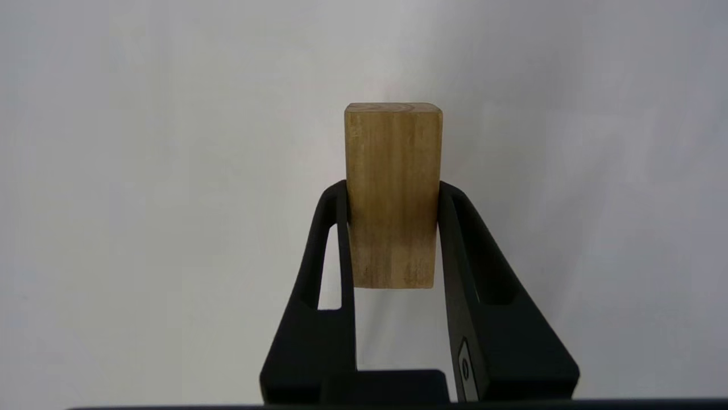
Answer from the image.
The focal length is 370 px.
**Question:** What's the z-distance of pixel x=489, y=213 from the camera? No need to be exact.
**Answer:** ~173 millimetres

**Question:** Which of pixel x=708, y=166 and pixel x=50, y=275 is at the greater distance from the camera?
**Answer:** Pixel x=50, y=275

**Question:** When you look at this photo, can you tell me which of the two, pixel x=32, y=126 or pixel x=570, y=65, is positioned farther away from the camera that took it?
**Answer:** Pixel x=32, y=126

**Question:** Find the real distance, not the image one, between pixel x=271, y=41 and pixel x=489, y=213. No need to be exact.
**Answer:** ~128 millimetres

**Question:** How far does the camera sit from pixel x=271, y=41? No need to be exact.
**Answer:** ~167 millimetres

